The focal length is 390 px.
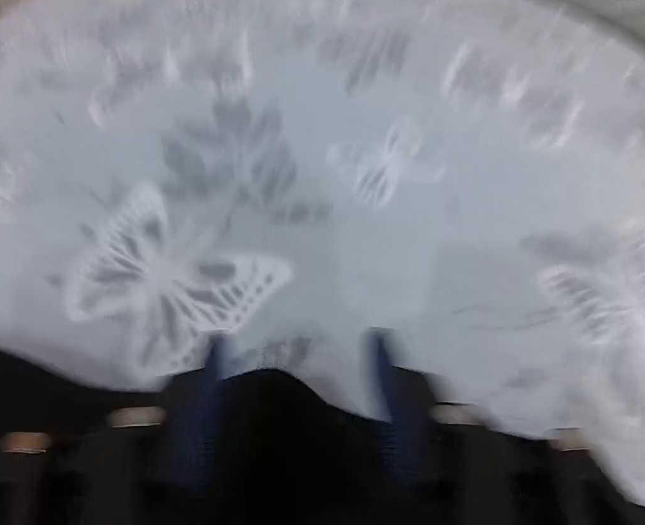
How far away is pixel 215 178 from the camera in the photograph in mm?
226

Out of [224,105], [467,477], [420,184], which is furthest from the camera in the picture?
[224,105]

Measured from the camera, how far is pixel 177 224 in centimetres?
20.8

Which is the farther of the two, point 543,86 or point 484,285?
point 543,86

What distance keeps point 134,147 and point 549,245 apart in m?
0.28

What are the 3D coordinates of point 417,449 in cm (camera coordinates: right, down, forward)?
(2.1, 4.1, 7.7)

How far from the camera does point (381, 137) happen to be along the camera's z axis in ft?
0.81

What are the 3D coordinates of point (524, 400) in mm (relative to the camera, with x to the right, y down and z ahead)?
(96, 66, 161)

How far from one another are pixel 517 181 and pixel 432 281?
103mm

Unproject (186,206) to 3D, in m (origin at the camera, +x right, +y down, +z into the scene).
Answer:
(-0.078, -0.032, 0.215)

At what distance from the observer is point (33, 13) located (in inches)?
16.89

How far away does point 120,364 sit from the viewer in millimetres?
167

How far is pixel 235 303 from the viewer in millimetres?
186

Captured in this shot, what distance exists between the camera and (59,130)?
0.25m

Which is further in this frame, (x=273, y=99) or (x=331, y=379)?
(x=273, y=99)

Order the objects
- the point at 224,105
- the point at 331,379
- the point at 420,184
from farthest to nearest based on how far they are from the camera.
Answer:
the point at 224,105 → the point at 420,184 → the point at 331,379

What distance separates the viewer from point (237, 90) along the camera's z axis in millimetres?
273

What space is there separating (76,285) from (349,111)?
0.687ft

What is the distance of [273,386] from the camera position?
148 mm

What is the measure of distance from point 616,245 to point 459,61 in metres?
0.21

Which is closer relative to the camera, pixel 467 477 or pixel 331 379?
pixel 467 477

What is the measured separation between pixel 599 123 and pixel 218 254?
34.0cm

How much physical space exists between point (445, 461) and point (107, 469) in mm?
69
